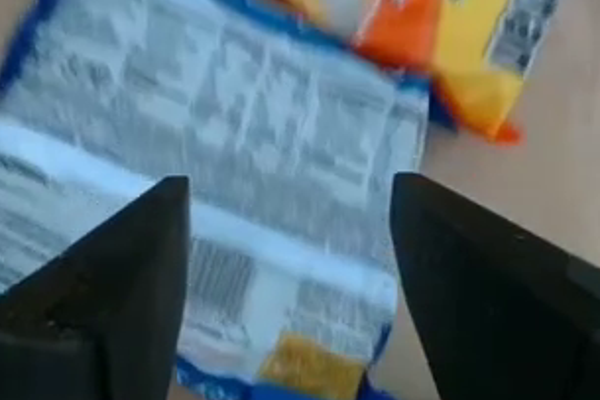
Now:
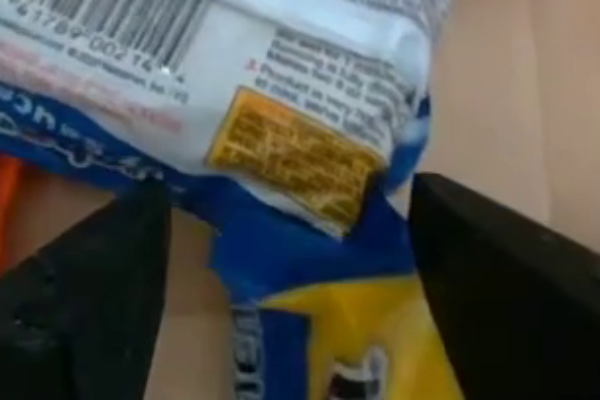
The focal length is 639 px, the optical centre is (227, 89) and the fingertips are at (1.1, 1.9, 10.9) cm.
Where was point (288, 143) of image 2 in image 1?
[310, 365]
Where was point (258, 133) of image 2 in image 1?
[292, 360]
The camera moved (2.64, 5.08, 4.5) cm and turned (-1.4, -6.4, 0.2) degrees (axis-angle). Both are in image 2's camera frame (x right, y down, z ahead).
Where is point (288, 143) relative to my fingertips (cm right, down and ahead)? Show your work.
Same point in image 1: (310, 365)
Lens distortion: small
Corrected for the turn = (310, 365) rotated by (1.4, 6.4, -0.2) degrees = (384, 352)
Shift in y = 352 - 143 = 209 px
Pixels from centre = 352 - 89 = 263 px
Depth = (focal length * move down - pixels from centre * move ahead) / shift = (639 * 5.08 - 263 * 4.5) / 209 = (3246.12 - 1183.5) / 209 = 2062.62 / 209 = 9.9 cm
Right of the camera = (x - centre x) * depth / focal length = (288 - 227) * 9.9 / 639 = 0.9 cm
Down from the camera = (y - centre y) * depth / focal length = (143 - 89) * 9.9 / 639 = 0.8 cm
From the fingertips = (right, down, depth) - fingertips = (0.9, 0.8, 9.9) - (1.1, 1.9, 10.9) = (-0.2, -1.1, -1.0) cm
Would the fingertips close on that exact spot? maybe
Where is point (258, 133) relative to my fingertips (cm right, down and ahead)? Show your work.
Same point in image 1: (292, 360)
Lens distortion: small
Corrected for the turn = (292, 360) rotated by (1.4, 6.4, -0.2) degrees = (365, 346)
Shift in y = 346 - 133 = 213 px
Pixels from centre = 346 - 89 = 257 px
Depth = (focal length * move down - pixels from centre * move ahead) / shift = (639 * 5.08 - 257 * 4.5) / 213 = (3246.12 - 1156.5) / 213 = 2089.62 / 213 = 9.8 cm
Right of the camera = (x - centre x) * depth / focal length = (258 - 227) * 9.8 / 639 = 0.5 cm
Down from the camera = (y - centre y) * depth / focal length = (133 - 89) * 9.8 / 639 = 0.7 cm
From the fingertips = (right, down, depth) - fingertips = (0.5, 0.7, 9.8) - (1.1, 1.9, 10.9) = (-0.6, -1.2, -1.1) cm
Would the fingertips close on that exact spot? maybe
